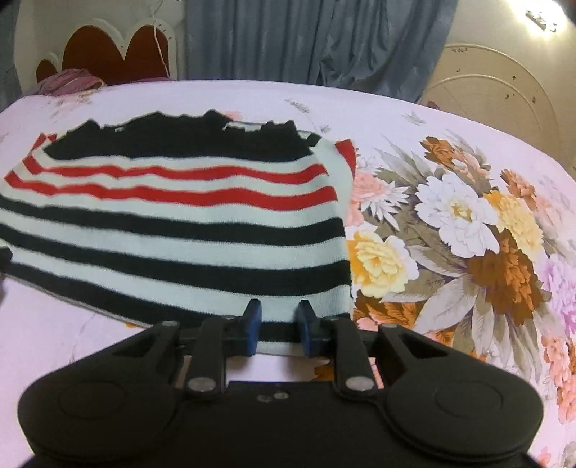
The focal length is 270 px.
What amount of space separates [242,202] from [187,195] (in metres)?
0.049

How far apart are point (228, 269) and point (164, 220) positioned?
7.0cm

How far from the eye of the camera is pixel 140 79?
1278 mm

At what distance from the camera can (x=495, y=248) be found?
0.222 metres

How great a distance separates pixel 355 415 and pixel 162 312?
0.138 meters

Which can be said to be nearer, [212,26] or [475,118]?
[212,26]

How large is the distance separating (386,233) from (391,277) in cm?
4.7

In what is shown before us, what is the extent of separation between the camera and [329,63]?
46.33 inches

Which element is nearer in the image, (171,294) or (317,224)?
(171,294)

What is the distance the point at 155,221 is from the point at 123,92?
1.552ft

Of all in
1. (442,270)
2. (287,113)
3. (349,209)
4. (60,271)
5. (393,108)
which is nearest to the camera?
(60,271)

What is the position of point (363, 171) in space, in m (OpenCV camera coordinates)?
(0.090, -0.085, 0.285)

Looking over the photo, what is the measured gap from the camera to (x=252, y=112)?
0.366 metres

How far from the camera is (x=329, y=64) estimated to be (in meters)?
1.182

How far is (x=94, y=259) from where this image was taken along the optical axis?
16.9 cm

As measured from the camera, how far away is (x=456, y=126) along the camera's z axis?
43.8 centimetres

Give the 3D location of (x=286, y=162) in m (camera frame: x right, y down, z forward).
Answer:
(0.003, -0.082, 0.253)

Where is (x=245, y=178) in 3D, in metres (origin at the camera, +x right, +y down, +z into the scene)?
(-0.033, -0.058, 0.224)

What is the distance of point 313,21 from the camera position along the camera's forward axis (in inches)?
40.44

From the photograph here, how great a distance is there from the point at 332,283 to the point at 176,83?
55.1 centimetres

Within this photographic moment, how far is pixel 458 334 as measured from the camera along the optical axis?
158 mm

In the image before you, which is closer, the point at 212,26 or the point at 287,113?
the point at 287,113

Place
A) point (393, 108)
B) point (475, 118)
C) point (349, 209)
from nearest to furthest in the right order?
point (349, 209), point (393, 108), point (475, 118)
